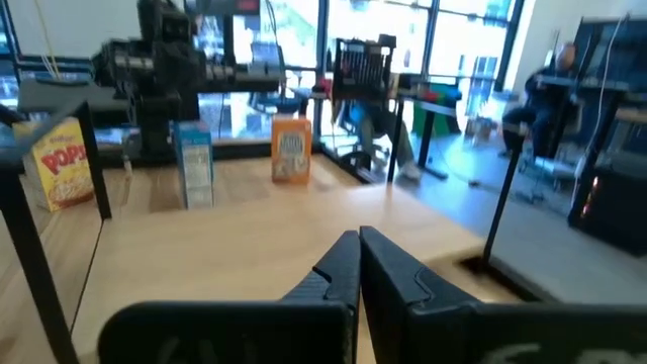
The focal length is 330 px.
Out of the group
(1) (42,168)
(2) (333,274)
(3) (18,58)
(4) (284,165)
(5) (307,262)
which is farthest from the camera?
(3) (18,58)

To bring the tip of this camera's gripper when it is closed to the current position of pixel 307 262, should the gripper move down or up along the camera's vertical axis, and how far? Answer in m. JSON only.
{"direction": "down", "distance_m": 0.061}

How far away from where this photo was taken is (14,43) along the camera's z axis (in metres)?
2.609

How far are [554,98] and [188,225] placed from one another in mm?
4015

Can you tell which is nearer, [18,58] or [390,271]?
[390,271]

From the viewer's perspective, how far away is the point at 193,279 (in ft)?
0.962

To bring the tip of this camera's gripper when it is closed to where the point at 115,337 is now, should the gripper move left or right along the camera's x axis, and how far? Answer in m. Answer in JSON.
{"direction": "left", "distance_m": 0.035}

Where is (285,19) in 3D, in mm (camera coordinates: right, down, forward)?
(-474, -1764, 3543)

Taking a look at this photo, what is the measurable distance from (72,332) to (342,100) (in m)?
2.465

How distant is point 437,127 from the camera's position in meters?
4.460

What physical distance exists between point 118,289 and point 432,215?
1.188ft

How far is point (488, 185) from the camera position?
10.740ft

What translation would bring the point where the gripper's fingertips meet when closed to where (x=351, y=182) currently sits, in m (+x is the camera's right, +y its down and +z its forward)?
(0.034, -0.019, 0.556)

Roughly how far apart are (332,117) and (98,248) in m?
3.500

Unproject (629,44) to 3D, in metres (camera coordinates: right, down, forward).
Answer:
(2.444, -1.123, 2.661)

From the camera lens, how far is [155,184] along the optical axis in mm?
584

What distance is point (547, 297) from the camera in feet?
1.121

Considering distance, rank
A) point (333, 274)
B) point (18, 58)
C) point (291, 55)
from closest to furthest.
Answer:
point (333, 274) < point (18, 58) < point (291, 55)

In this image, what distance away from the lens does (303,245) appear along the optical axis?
0.357 metres

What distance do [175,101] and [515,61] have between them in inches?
198.13

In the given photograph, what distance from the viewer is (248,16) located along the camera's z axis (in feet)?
4.008

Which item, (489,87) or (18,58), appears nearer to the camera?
(18,58)

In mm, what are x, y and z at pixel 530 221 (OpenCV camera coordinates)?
(1576, 308, 2562)

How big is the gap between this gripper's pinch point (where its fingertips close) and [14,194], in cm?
18.4

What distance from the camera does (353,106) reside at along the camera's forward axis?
11.558 ft

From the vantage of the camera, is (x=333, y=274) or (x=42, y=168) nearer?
(x=333, y=274)

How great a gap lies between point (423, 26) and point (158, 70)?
4.282m
